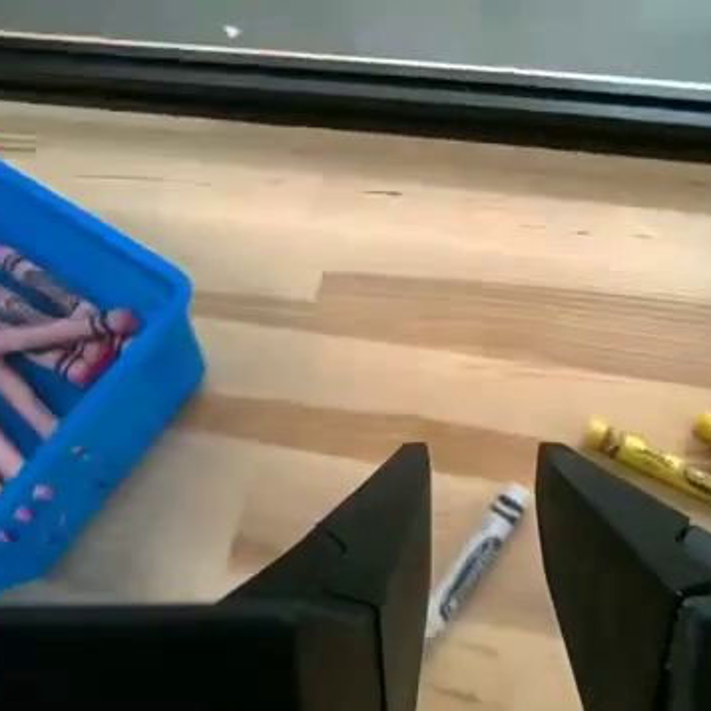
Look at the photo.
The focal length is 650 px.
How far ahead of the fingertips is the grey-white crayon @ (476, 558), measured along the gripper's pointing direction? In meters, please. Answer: 0.072 meters
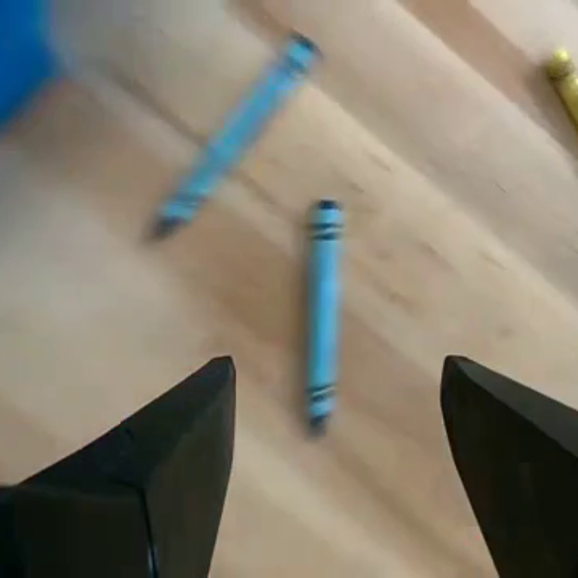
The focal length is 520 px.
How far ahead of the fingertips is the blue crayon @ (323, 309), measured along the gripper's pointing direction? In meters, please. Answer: 0.090 meters
